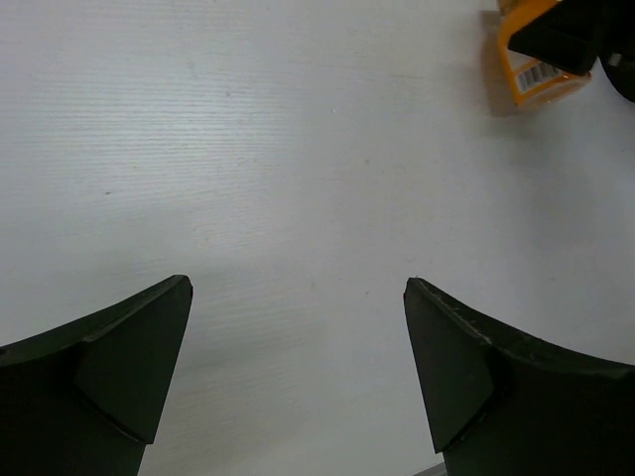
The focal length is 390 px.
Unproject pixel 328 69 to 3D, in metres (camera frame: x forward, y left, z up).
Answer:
(0.334, -0.016, 0.148)

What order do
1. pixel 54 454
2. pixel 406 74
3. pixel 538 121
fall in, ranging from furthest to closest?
pixel 538 121, pixel 406 74, pixel 54 454

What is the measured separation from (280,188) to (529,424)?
10.72 inches

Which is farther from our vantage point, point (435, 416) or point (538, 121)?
point (538, 121)

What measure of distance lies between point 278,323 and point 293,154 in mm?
141

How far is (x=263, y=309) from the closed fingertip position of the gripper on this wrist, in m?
0.174

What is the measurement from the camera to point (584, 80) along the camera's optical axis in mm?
358

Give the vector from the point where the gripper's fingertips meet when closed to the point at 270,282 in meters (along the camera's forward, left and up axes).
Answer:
(0.169, 0.027, -0.016)

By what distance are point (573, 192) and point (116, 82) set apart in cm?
49.1

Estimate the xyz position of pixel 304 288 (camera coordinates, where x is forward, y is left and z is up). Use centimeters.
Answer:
(33.0, 0.5, -3.9)

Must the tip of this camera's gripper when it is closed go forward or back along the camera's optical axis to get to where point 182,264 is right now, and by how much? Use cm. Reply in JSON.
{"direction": "forward", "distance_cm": 14.2}

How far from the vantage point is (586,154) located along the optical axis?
0.467m

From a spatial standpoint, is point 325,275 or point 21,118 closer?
point 21,118

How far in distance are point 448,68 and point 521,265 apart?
0.735 ft

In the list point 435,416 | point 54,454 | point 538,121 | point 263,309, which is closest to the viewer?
point 54,454

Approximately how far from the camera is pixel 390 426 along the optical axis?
0.366m

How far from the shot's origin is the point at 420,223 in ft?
1.227

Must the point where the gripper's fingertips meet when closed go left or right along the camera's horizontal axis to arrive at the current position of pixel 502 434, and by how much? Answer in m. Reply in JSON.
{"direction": "right", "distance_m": 0.042}

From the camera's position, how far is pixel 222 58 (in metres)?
0.299

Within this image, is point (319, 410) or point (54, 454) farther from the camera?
point (319, 410)

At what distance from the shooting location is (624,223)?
19.65 inches

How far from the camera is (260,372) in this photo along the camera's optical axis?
31.6 centimetres

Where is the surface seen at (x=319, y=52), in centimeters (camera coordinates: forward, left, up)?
(33.0, -0.9, 16.2)

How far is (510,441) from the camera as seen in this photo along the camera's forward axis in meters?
0.072

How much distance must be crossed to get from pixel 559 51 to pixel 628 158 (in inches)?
10.13

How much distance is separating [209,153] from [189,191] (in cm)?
3.4

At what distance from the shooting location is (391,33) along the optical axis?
35.7 centimetres
